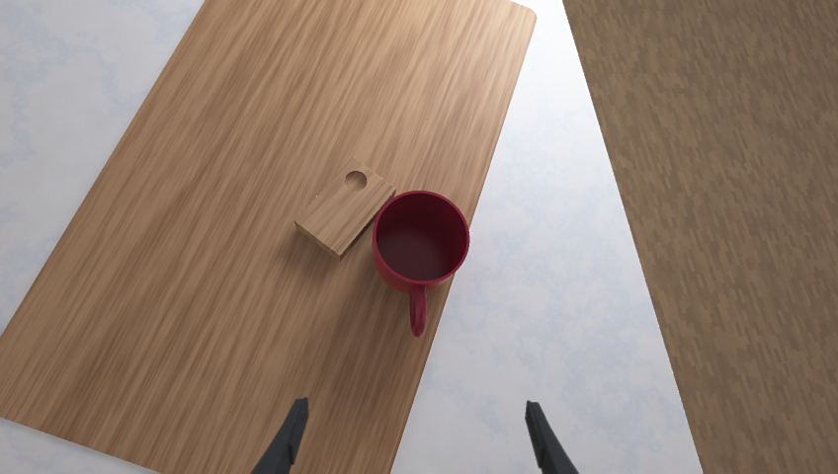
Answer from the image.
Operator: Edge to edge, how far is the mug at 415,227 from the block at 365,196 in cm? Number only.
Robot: 1
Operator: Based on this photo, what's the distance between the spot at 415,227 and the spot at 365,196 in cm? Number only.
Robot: 6
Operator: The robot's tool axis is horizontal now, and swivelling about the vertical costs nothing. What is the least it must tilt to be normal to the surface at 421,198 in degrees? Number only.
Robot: 1
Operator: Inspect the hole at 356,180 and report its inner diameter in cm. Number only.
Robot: 2
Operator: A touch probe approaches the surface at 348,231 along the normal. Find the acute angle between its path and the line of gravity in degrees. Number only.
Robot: 0
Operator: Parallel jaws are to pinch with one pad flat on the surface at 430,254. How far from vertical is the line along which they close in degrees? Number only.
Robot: 0
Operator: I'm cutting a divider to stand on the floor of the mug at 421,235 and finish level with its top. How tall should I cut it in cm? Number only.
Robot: 6
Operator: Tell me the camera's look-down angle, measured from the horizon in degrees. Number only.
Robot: 71
